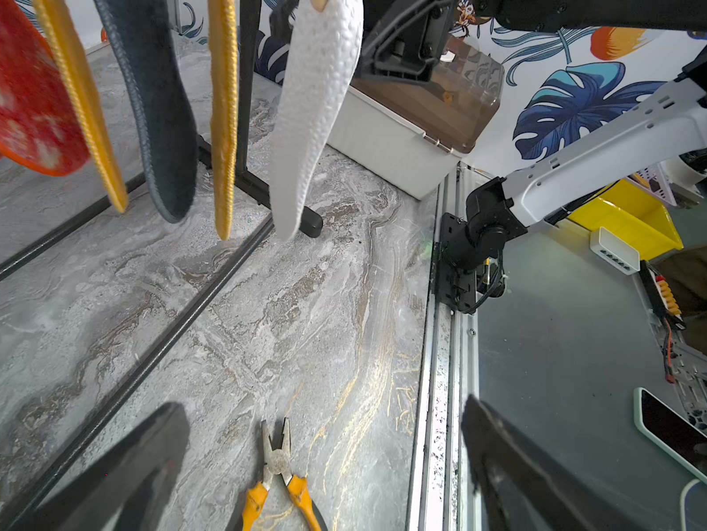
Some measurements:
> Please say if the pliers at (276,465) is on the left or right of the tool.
left
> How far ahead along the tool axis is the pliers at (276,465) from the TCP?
11.3 cm
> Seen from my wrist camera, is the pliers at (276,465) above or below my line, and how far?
22.7 cm down
